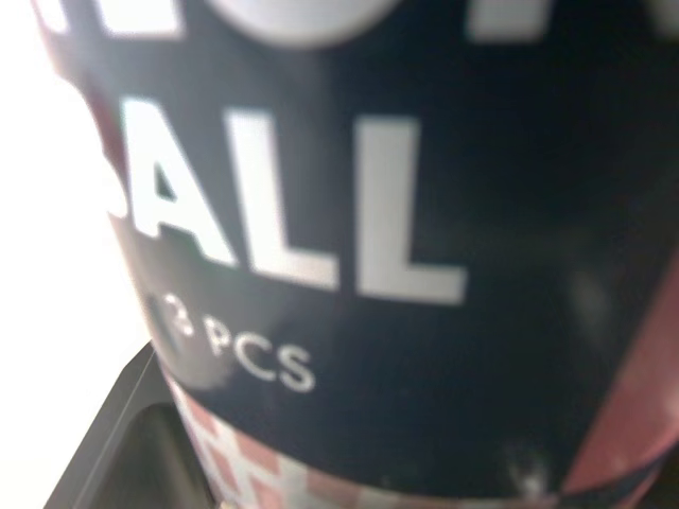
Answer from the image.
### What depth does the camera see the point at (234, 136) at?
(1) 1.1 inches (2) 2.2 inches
2

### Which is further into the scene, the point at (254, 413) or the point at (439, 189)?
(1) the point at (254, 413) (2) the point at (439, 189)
1

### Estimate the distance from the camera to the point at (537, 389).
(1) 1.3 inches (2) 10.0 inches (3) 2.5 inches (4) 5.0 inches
3

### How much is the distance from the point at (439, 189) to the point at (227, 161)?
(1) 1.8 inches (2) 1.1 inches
2

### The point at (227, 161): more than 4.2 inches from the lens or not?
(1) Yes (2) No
2

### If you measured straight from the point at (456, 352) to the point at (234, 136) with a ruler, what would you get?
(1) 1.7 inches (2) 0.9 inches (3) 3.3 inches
1

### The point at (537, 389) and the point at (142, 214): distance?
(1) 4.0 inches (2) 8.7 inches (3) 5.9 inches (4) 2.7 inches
4

